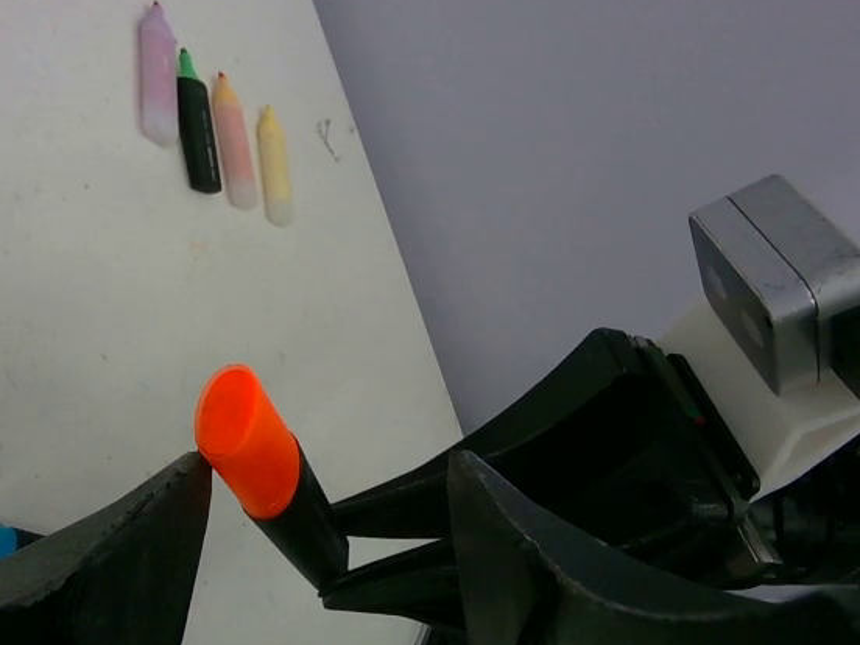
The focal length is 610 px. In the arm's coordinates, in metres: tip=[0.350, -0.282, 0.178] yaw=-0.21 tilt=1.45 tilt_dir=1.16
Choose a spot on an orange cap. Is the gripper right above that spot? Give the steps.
Orange cap: at (245, 440)
Where the gripper would land: (289, 468)
Error right in the picture ≈ -0.022 m
Error up in the picture ≈ -0.001 m
Picture right, in the arm's axes = (cos(yaw), sin(yaw)) = (cos(-0.21), sin(-0.21)) = (0.978, -0.208)
Picture up, in the arm's axes = (-sin(yaw), cos(yaw)) = (0.208, 0.978)
Move = error right × picture right + error up × picture up = -0.022 × (0.978, -0.208) + (-0.001) × (0.208, 0.978) = (-0.022, 0.004) m
Target = tip + move = (0.350, -0.282) + (-0.022, 0.004) = (0.328, -0.278) m
Distance to move = √((-0.022)² + 0.004²) = 0.022 m
Lined up (within 0.02 m)? 0.022 ≥ 0.02, so no
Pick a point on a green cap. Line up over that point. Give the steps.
Green cap: at (186, 69)
Where the gripper would land: (289, 468)
Error right in the picture ≈ 0.044 m (measured parallel to the ground, though from here the point appears left of the landing spot)
Error up in the picture ≈ 0.312 m
Picture right, in the arm's axes = (cos(yaw), sin(yaw)) = (cos(-0.21), sin(-0.21)) = (0.978, -0.208)
Picture up, in the arm's axes = (-sin(yaw), cos(yaw)) = (0.208, 0.978)
Move = error right × picture right + error up × picture up = 0.044 × (0.978, -0.208) + 0.312 × (0.208, 0.978) = (0.108, 0.296) m
Target = tip + move = (0.350, -0.282) + (0.108, 0.296) = (0.458, 0.014) m
Distance to move = √(0.108² + 0.296²) = 0.315 m
Already lined up (within 0.02 m)? 0.315 ≥ 0.02, so no
